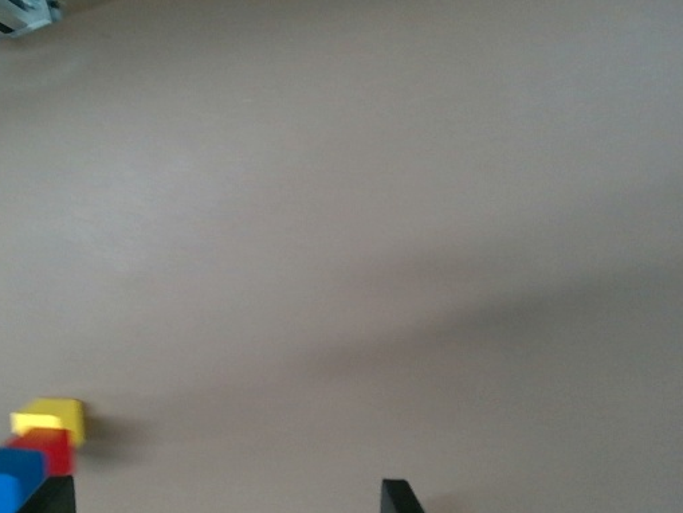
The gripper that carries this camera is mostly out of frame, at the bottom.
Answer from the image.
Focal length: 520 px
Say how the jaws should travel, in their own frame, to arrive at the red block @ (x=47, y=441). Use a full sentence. In the end effector's own frame, reaching the red block @ (x=47, y=441) takes a move of 20 cm left, 12 cm down and 34 cm forward.
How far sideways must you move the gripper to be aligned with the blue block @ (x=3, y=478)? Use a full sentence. The side offset from the fingertips to the blue block @ (x=3, y=478) works out to 22 cm left.
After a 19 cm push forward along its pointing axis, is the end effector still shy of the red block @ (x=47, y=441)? yes
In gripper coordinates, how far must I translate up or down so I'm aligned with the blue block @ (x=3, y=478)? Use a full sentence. The up/down move of the end effector in its own frame that lines it up with the blue block @ (x=3, y=478) is 13 cm down.
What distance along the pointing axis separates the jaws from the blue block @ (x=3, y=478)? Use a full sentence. The along-axis distance from the fingertips to the blue block @ (x=3, y=478) works out to 28 cm.
